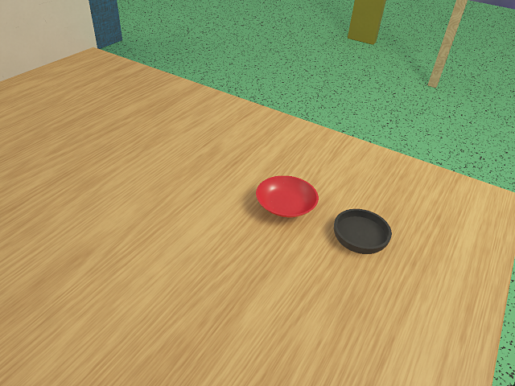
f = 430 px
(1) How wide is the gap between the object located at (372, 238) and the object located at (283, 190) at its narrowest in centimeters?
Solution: 3
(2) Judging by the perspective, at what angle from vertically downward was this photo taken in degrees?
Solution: 50
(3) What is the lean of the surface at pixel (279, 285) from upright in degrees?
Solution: 90
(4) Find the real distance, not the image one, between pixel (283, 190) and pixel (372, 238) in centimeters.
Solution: 16
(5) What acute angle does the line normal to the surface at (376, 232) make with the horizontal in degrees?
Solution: 90
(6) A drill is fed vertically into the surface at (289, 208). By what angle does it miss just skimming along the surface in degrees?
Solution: 90
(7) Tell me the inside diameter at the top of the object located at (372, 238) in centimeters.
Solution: 8
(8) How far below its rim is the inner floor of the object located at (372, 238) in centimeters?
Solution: 1
